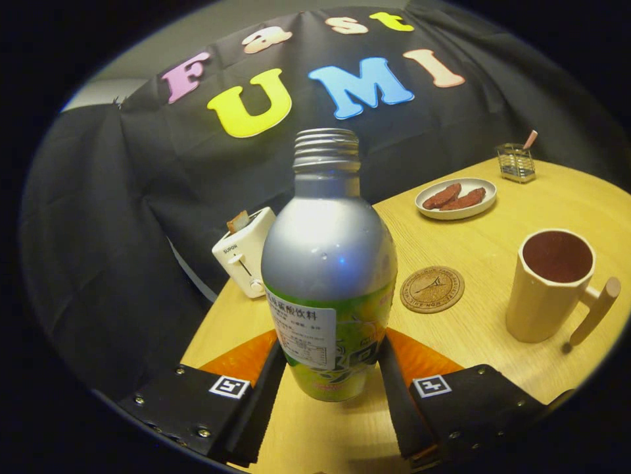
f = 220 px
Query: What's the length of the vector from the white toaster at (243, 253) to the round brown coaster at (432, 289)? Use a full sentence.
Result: The white toaster at (243, 253) and the round brown coaster at (432, 289) sit about 0.320 m from each other.
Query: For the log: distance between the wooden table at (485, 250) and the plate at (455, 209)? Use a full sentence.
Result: The direct distance between the wooden table at (485, 250) and the plate at (455, 209) works out to 0.133 m.
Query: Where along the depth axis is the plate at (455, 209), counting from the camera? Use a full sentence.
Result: Seen from the camera, the plate at (455, 209) lies at a depth of 0.357 m.
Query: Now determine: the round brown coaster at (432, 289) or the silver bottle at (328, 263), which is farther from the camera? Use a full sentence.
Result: Of the pair the round brown coaster at (432, 289) and the silver bottle at (328, 263), the one farther out is the round brown coaster.
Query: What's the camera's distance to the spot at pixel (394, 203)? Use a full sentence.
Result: The range from the camera to the spot at pixel (394, 203) is 0.602 m.
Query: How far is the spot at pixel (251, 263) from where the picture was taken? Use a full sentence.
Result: The distance between the lens and the spot at pixel (251, 263) is 0.390 m.
